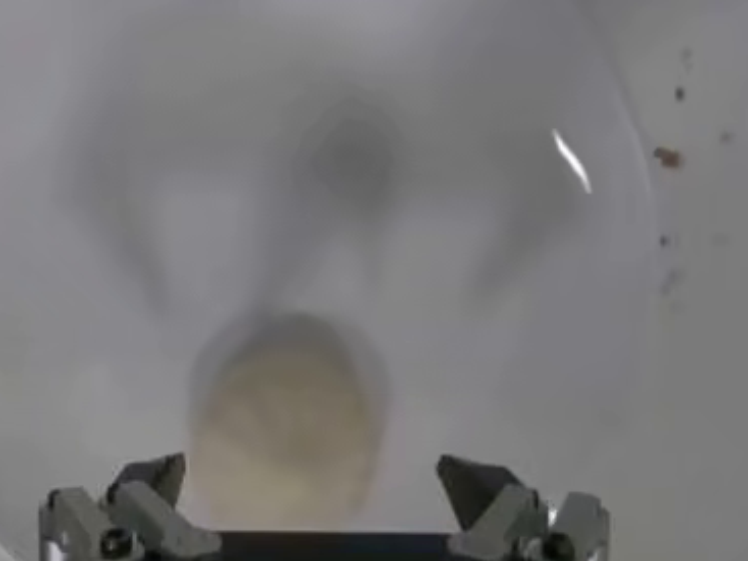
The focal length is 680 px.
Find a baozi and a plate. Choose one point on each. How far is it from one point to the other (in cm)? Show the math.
Baozi: pixel (290, 425), depth ≈ 29.2 cm
Plate: pixel (33, 241), depth ≈ 27.4 cm
Difference across the image ≈ 13.0 cm
Depth difference = 29.2 − 27.4 = 1.8 cm
Straight-line distance = √(difference across the image² + depth difference²) = √(13.0² + 1.8²) = 13.1 cm
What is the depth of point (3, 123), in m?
0.264
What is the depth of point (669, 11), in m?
0.303
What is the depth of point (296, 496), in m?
0.289
